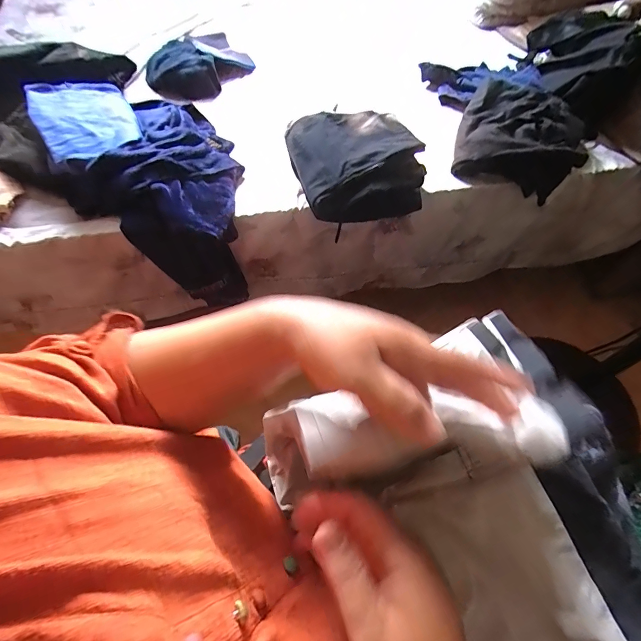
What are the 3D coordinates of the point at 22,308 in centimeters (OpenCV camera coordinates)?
(-56.5, -2.3, 69.0)

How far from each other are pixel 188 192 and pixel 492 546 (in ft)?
2.144

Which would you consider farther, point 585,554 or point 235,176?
point 235,176

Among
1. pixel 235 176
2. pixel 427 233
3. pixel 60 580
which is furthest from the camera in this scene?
pixel 427 233

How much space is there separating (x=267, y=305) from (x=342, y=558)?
0.579ft

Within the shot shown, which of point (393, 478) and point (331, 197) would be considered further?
point (331, 197)

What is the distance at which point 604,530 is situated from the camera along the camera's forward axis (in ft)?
1.089

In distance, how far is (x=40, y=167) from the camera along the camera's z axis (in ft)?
2.144

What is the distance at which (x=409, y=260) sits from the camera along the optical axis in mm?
842

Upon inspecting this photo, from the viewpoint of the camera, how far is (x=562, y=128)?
0.709 meters

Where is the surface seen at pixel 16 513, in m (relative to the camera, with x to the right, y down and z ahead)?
(-0.148, 0.094, 0.177)

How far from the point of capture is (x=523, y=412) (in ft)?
0.905

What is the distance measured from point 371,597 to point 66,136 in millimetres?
803

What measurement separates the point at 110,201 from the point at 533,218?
33.65 inches

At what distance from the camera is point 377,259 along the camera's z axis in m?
0.820

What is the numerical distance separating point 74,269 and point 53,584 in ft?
2.071

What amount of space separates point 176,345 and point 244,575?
7.21 inches

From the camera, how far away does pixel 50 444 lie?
212mm

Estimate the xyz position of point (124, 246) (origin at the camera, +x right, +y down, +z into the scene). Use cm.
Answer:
(-35.0, -13.2, 65.2)

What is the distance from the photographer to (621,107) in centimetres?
73.9

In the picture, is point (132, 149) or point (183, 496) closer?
point (183, 496)

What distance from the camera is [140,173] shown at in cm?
62.8

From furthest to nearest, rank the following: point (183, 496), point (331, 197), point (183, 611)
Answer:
point (331, 197) > point (183, 496) > point (183, 611)
